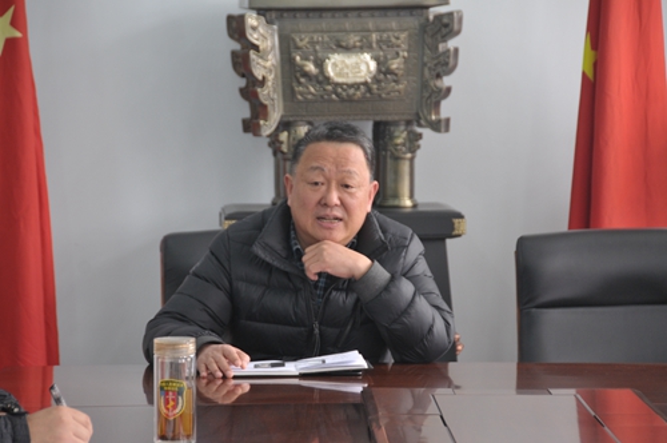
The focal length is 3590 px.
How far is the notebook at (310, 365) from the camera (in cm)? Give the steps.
Opposite edges: (231, 369), (366, 360)
True size ≈ 25.7 cm
Size in the image = sqrt((366 - 231)^2 + (369 - 360)^2) = 135 px
Depth = focal length * true size / size in the image = 3590 * 25.7 / 135 = 683.4 cm
